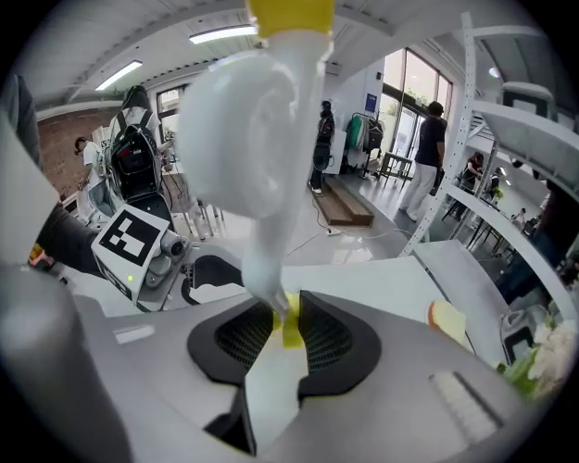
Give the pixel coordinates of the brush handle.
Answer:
[288,329]

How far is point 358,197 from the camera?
2.182 metres

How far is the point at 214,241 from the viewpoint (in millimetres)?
1506

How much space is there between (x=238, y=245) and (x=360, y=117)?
141.67 inches

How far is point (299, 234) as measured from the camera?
1674 mm

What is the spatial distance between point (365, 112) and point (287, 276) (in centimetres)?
403.9

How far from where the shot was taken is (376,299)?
0.296 m

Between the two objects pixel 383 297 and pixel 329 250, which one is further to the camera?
pixel 329 250

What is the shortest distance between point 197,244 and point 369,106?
421.6 centimetres

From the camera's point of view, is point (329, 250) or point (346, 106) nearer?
point (329, 250)

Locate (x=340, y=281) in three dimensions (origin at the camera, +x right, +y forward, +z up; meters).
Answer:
(0.133, 0.341, -0.130)

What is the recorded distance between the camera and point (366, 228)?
1.877m

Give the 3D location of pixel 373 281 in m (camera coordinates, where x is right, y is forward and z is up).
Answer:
(0.233, 0.341, -0.139)

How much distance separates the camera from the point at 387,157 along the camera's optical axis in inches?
113.31

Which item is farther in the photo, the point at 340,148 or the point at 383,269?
the point at 340,148

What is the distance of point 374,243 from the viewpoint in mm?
1663

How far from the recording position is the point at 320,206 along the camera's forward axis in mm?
2106

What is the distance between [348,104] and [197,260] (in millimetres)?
3933
